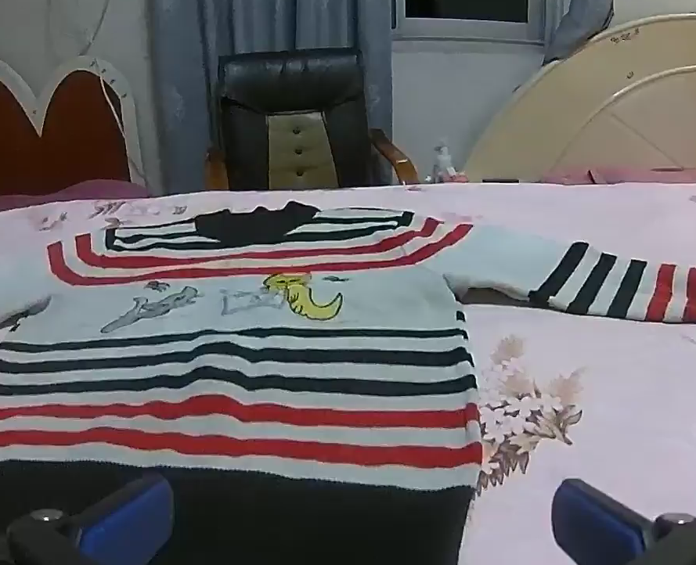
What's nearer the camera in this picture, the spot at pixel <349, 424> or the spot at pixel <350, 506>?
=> spot at pixel <350, 506>
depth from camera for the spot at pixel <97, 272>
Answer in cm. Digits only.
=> 59.7
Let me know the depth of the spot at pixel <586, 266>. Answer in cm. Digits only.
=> 50.9
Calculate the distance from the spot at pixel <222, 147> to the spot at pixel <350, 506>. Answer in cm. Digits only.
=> 154.6
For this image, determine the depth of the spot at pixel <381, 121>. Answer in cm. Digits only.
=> 178.7
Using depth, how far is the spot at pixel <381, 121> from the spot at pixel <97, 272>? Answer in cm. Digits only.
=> 134.2
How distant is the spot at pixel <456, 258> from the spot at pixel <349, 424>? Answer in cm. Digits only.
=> 25.1
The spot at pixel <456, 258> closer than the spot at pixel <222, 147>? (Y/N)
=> Y
